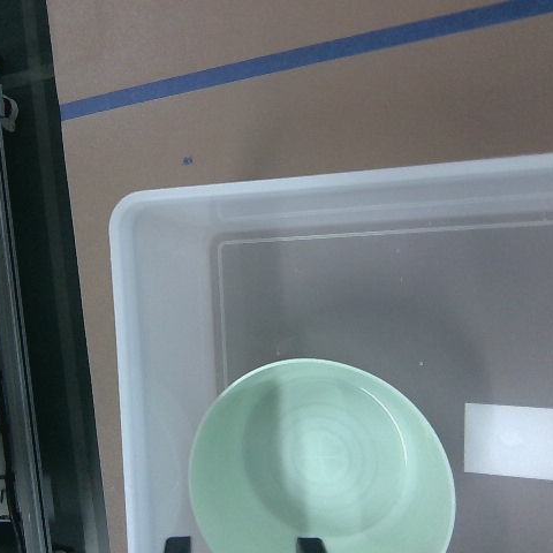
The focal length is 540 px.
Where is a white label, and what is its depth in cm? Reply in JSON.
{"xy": [519, 441], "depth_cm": 26.2}
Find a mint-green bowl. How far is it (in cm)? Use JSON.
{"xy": [322, 460], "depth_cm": 29.0}
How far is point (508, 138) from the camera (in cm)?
26.0
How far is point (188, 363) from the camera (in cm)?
30.3
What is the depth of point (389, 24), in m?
0.275
